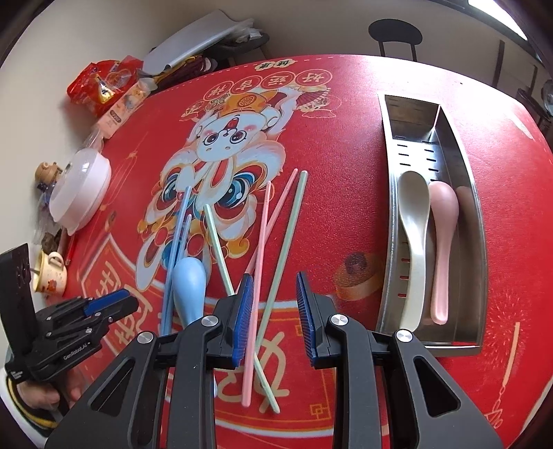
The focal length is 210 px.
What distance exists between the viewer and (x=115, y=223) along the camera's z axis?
0.31 metres

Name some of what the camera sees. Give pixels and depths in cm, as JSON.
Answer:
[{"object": "bench", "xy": [346, 145], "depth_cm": 23.6}, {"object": "steel tray", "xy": [393, 221], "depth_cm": 14.2}, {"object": "loose chopsticks", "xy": [286, 243], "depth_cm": 20.1}]

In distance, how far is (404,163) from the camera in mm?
202

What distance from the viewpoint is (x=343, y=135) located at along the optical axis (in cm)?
24.4

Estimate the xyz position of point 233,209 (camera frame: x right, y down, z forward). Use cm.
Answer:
(-4.5, -2.3, 24.2)

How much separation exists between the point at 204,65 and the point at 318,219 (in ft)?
2.85

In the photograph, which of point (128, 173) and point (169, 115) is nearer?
point (128, 173)

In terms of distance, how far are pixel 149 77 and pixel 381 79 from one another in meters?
0.85

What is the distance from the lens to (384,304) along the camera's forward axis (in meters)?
0.12

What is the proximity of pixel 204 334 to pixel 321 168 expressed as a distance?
21.1 centimetres

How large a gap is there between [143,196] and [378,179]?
34.9 centimetres

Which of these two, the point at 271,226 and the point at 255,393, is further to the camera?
the point at 271,226

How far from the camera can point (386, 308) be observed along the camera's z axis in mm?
121

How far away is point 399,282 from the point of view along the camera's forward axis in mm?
156

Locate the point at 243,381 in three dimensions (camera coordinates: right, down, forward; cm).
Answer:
(-2.5, 13.0, 14.9)

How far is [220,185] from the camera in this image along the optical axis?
0.868ft

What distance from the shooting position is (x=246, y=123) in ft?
1.01

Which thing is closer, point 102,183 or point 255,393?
point 255,393
